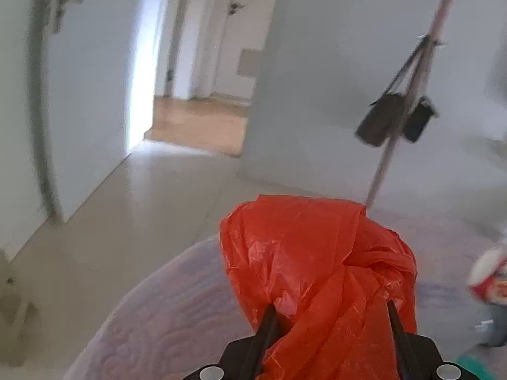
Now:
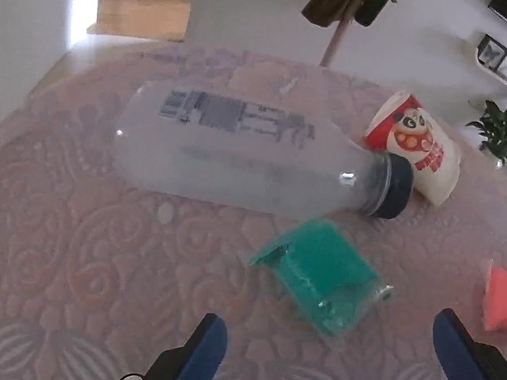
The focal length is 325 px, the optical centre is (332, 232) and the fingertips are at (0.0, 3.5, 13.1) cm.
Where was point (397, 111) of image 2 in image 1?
[496, 270]
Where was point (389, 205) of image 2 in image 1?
[501, 339]
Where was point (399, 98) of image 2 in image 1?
[496, 258]
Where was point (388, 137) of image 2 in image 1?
[488, 289]
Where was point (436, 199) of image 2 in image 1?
out of view
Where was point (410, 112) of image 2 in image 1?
[504, 269]
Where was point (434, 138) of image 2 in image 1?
out of view
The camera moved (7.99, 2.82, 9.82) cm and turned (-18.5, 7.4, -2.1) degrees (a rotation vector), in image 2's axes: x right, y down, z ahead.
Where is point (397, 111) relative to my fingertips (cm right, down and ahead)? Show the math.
Same point in image 1: (496, 270)
Lens distortion: too large to triangulate
Estimated depth: about 21.4 cm
Right of the camera: about 4.6 cm
Down from the camera: about -8.6 cm
From the fingertips = (right, down, depth) - fingertips = (4.6, -8.6, 21.4) - (0.0, 3.5, 13.1) = (4.6, -12.1, 8.3) cm
If I closed now, would that point be between the fingertips? no
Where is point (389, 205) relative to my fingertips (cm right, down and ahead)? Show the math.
Same point in image 1: (501, 339)
Lens distortion: too large to triangulate
Estimated depth: about 17.5 cm
Right of the camera = (x - centre x) * depth / focal length = (389 - 332) * 17.5 / 325 = 3.1 cm
Down from the camera = (y - centre y) * depth / focal length = (205 - 232) * 17.5 / 325 = -1.5 cm
From the fingertips = (right, down, depth) - fingertips = (3.1, -1.5, 17.5) - (0.0, 3.5, 13.1) = (3.1, -5.0, 4.4) cm
If I closed now, would that point be between the fingertips? no
